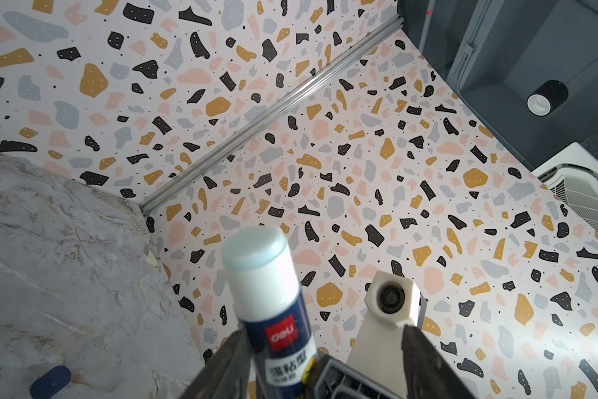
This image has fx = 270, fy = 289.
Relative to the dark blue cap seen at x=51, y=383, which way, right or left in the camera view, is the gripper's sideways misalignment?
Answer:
right
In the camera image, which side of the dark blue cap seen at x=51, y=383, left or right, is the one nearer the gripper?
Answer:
right
